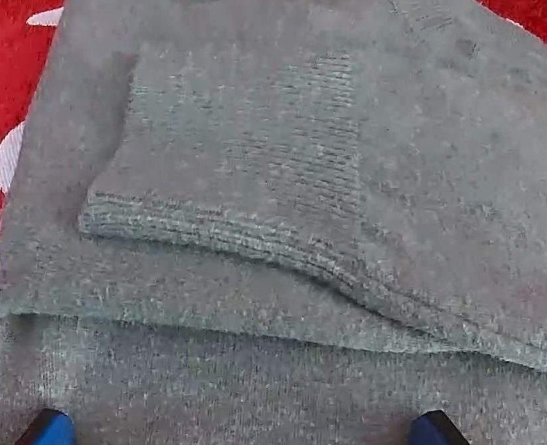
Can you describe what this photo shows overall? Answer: A grey knitted garment lies folded over, with a ribbed cuff or edge resting on top of it. Bits of a red surface with white marks show at the upper corners. Two dark and blue gripper tips poke in at the bottom edge.
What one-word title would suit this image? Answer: Knitwear
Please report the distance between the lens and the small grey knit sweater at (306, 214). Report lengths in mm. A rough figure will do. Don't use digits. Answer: One hundred fourteen millimetres.
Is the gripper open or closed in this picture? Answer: The gripper is open, with its two tips well apart.
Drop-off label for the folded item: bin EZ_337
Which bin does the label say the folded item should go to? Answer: It should go to bin EZ_337.
